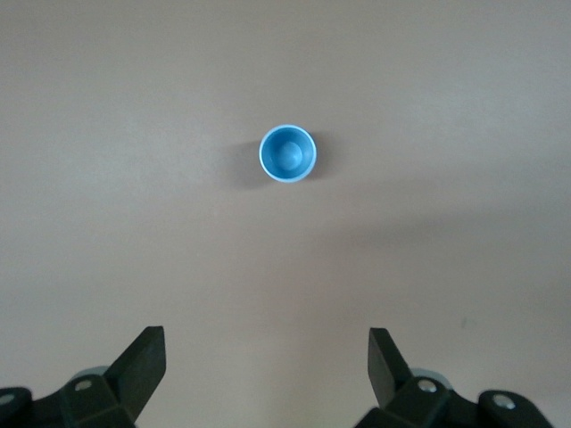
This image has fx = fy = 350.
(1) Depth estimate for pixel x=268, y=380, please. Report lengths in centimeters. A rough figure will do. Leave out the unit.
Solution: 63
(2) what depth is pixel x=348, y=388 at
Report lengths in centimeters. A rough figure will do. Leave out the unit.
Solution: 64
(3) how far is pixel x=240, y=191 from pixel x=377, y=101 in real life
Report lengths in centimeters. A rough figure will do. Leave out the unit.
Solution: 27
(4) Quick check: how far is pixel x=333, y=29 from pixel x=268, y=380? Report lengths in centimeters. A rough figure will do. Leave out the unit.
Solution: 61
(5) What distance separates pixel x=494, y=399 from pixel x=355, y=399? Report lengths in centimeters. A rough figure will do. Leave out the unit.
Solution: 62
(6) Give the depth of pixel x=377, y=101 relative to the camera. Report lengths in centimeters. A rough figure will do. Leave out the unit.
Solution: 57
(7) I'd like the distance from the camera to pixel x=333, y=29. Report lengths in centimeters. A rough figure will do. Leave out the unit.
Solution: 55
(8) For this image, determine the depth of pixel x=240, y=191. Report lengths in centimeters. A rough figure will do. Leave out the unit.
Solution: 58
